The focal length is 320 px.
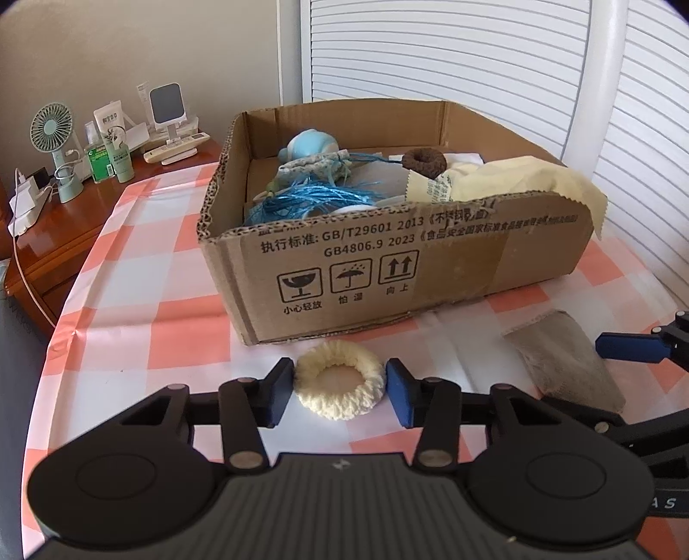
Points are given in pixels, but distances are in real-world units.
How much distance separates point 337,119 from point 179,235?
207 millimetres

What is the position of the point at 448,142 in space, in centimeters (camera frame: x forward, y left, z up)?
(35.4, -13.3, 17.9)

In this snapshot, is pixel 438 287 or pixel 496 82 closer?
pixel 438 287

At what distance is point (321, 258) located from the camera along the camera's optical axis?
13.9 centimetres

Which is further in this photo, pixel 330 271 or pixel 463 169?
pixel 463 169

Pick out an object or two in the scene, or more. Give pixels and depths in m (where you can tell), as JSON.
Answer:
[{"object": "cardboard box", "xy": [387, 262], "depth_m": 0.150}, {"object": "brown ring", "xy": [424, 161]}, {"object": "cream knitted ring", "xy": [339, 379]}, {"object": "wooden nightstand", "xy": [64, 232]}, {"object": "blue plush", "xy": [308, 146], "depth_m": 0.252}, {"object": "small fan", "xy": [51, 129]}]

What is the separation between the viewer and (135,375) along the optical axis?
0.516 feet

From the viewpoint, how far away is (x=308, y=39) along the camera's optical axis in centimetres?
68.1

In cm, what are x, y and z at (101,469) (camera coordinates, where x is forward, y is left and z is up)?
(4.3, 4.8, -3.7)

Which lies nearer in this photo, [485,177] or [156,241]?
[485,177]

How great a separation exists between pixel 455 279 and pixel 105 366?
0.721 feet

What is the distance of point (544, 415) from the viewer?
6.9 centimetres

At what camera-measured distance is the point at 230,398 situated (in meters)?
0.084

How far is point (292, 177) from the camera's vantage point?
0.203 m

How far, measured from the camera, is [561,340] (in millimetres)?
172

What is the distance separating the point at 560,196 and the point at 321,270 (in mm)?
139

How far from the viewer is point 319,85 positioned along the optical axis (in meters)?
0.752

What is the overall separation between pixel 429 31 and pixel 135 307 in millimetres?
612
